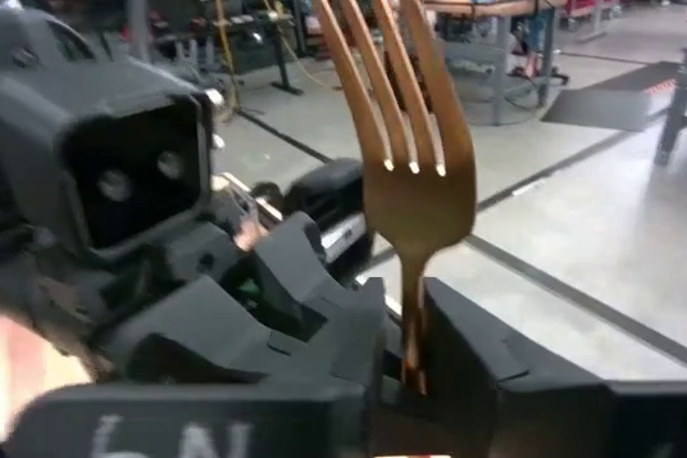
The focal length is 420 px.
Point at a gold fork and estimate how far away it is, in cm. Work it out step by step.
Location: (405, 193)
Edges: (365, 197), (475, 172)
Apparent size = √((475 - 365)² + (197 - 172)²) = 113 px
True size ≈ 2.5 cm
Distance from the camera = focal length · true size / apparent size = 420 · 2.5 / 113 = 9.3 cm
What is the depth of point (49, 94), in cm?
11.3
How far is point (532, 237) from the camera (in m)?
2.144
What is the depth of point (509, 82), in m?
3.638
